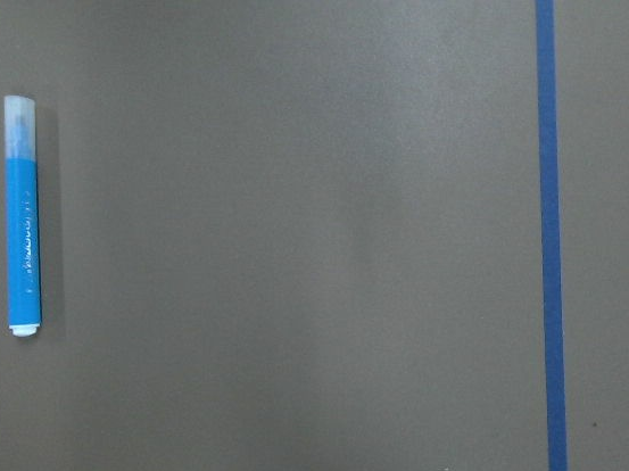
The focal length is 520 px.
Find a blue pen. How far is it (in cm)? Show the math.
Pixel: (22, 188)
Edges: (18, 96), (25, 335)
Size in pixels = sqrt((25 - 18)^2 + (335 - 96)^2) = 239 px
Real size ≈ 13.4 cm
Distance from the camera = focal length * real size / size in pixels = 520 * 13.4 / 239 = 29.2 cm
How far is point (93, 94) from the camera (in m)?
0.304
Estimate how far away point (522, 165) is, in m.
0.297
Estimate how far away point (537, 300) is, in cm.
29.4
